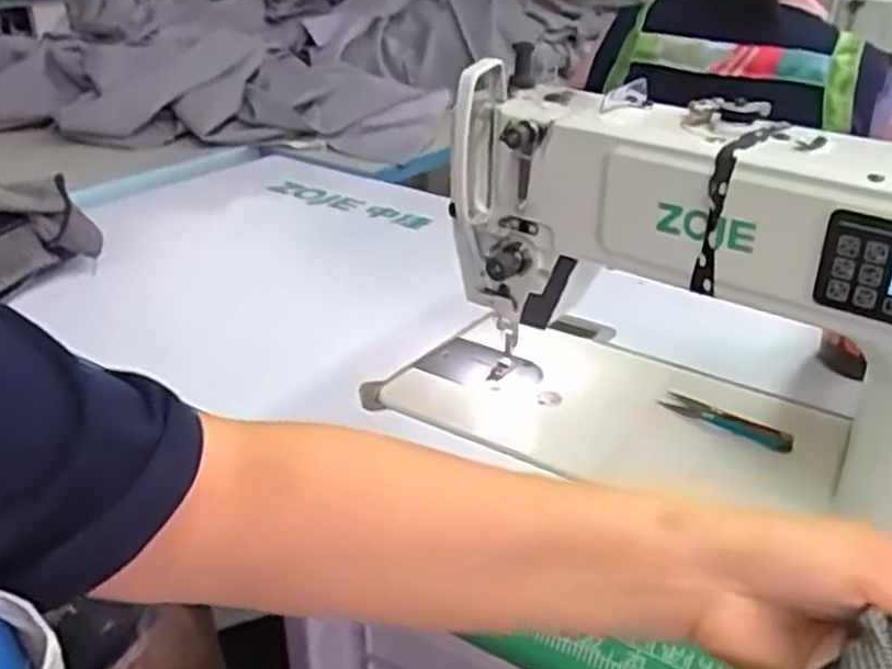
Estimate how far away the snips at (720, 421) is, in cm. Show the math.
Opposite edges: (663, 399), (793, 448)
True span ≈ 10.3 cm
Span in the image = √((793 - 663)² + (448 - 399)²) = 139 px
Focal length ≈ 840 px
Depth = focal length · true span / span in the image = 840 · 10.3 / 139 = 62.2 cm
